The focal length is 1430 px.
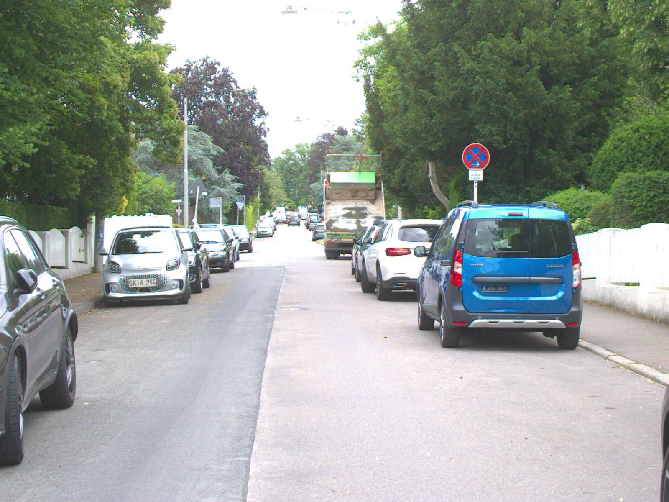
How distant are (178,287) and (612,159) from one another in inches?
643

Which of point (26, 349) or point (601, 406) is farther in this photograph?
point (601, 406)

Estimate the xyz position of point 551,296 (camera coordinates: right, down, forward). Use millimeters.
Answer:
(2618, 546, 17285)

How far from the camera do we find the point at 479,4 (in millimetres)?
43570

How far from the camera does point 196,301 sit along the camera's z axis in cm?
2808

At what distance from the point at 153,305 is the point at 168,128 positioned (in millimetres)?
8142

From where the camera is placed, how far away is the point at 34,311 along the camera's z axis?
9.92 meters

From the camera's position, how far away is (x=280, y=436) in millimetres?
10469

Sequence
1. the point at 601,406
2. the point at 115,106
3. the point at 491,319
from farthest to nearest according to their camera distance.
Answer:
1. the point at 115,106
2. the point at 491,319
3. the point at 601,406

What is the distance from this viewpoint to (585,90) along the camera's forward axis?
43318 millimetres

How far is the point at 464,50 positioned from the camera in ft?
143

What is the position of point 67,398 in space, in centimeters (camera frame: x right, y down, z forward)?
(-223, 122, 1195)

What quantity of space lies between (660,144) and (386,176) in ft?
73.2

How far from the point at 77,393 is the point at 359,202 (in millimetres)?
48194

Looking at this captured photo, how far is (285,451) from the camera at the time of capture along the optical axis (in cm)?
979

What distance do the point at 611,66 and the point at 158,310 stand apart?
69.3ft

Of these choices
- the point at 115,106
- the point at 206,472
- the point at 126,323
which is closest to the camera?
the point at 206,472

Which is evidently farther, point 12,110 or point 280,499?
point 12,110

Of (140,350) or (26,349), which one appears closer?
(26,349)

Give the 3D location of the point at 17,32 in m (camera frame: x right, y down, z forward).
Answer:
(-5.14, -3.53, 23.21)

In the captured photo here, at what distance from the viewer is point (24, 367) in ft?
30.2

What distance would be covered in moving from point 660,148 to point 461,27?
308 inches

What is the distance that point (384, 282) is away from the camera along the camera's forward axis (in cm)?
3077
